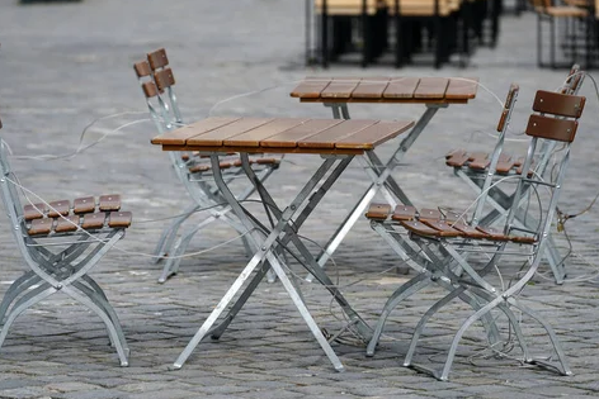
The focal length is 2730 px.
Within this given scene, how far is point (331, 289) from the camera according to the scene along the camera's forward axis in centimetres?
1106

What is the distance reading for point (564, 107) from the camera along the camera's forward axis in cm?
1056

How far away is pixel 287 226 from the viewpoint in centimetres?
1081

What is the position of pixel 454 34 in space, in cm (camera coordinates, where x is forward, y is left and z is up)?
(3245, -185, 196)

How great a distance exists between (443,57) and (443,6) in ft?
5.81

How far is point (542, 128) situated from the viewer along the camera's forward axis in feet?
34.8

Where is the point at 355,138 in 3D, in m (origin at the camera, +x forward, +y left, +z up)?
(10.52, -0.22, 0.23)

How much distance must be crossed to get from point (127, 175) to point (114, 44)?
1517 cm

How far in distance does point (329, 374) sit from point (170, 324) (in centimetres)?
149

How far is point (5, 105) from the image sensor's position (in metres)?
24.1

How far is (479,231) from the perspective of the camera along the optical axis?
10459mm

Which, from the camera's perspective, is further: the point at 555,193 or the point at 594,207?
the point at 594,207

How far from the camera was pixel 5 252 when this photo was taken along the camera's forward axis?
46.9 feet

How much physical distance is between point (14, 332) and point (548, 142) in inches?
94.3

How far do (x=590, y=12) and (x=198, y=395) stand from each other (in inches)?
767

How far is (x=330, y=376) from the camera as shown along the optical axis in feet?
33.8

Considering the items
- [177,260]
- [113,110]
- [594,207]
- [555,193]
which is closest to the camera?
[555,193]

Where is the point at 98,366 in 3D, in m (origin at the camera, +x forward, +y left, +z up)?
(10.54, 0.78, -0.65)

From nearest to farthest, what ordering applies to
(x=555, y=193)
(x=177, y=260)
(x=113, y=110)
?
(x=555, y=193)
(x=177, y=260)
(x=113, y=110)

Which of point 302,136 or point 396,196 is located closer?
point 302,136

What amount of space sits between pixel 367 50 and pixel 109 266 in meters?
16.2

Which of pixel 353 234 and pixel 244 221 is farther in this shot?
pixel 353 234

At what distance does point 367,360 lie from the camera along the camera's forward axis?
35.2ft
